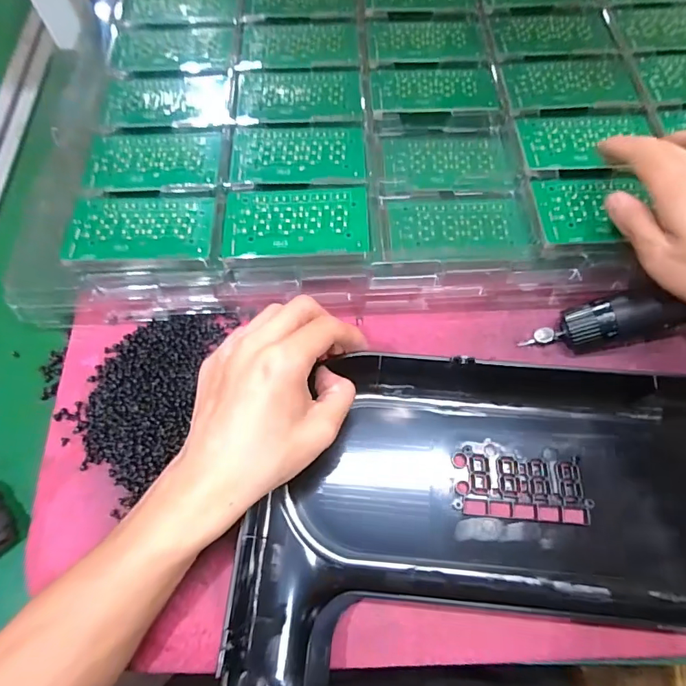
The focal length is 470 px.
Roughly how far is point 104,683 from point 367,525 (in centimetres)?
16.8

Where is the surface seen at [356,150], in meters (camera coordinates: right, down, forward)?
(0.011, -0.155, 0.382)

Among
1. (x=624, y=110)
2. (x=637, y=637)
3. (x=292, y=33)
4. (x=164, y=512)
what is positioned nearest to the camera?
(x=164, y=512)

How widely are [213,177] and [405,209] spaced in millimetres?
153

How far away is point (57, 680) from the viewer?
0.789ft

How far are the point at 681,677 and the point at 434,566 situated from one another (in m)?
0.38

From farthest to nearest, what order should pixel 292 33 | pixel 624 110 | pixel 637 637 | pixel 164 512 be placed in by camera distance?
pixel 292 33
pixel 624 110
pixel 637 637
pixel 164 512

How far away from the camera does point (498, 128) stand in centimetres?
39.7

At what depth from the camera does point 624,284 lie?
13.76 inches

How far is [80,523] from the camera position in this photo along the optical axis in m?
0.30

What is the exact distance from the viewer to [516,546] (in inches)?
11.76

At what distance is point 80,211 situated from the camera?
356 mm

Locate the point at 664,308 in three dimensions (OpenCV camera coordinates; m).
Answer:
(0.214, -0.023, 0.315)

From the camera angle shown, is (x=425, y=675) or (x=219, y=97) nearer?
(x=219, y=97)

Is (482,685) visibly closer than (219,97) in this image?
No

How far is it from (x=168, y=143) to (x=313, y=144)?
0.387 feet

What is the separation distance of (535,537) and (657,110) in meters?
0.36

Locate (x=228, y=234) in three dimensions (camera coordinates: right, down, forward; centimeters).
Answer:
(-8.4, -8.0, 34.8)

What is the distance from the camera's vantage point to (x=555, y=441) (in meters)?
0.32

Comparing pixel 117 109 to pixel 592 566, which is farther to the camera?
pixel 117 109

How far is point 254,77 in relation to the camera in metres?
0.42

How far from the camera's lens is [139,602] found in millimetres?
239

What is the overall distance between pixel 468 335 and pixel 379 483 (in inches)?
5.13
